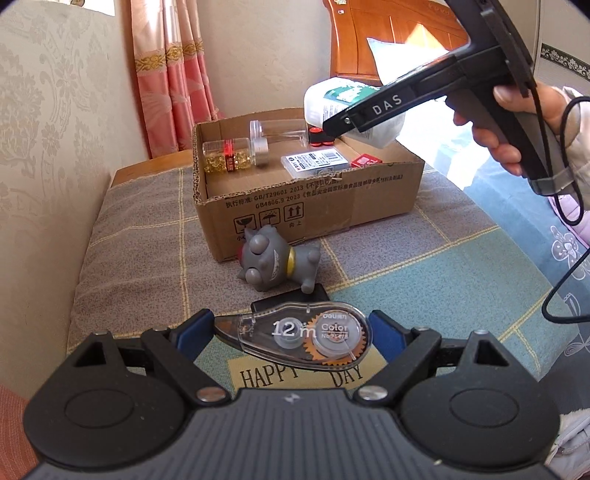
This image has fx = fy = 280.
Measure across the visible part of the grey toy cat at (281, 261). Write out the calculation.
True size ≈ 7.2 cm
Edge pixels: (238, 253), (317, 268)
Size in the image = √((317 − 238)² + (268 − 253)²) = 80 px
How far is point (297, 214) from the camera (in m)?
0.271
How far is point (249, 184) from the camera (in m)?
0.357
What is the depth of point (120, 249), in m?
0.287
